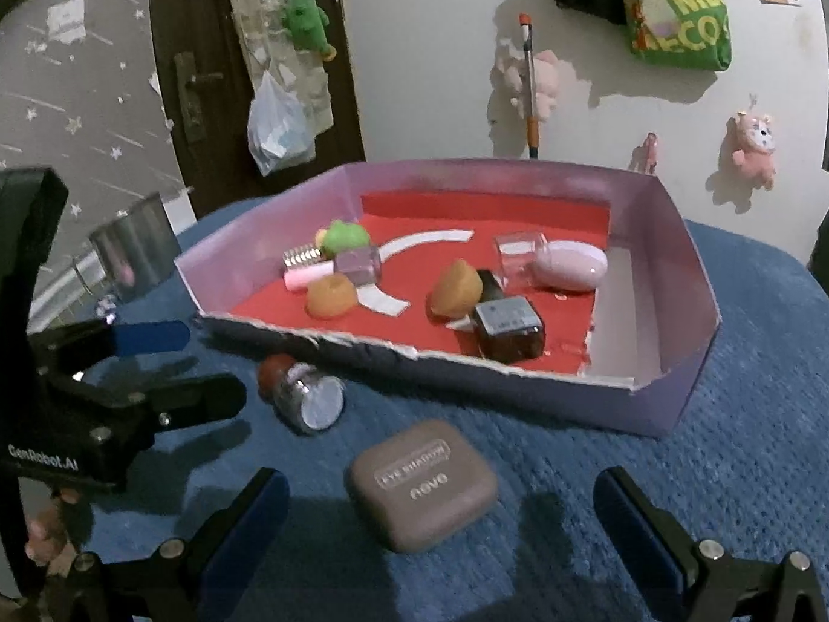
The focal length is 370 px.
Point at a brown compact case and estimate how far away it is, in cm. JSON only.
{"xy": [422, 483], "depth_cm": 13.0}
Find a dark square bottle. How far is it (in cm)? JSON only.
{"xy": [509, 329], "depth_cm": 18.3}
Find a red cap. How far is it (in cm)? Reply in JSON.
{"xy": [276, 374], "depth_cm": 18.2}
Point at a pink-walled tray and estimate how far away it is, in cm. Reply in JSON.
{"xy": [687, 271], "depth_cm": 15.0}
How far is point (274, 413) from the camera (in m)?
0.187
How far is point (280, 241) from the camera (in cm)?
29.9
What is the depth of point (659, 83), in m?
0.739
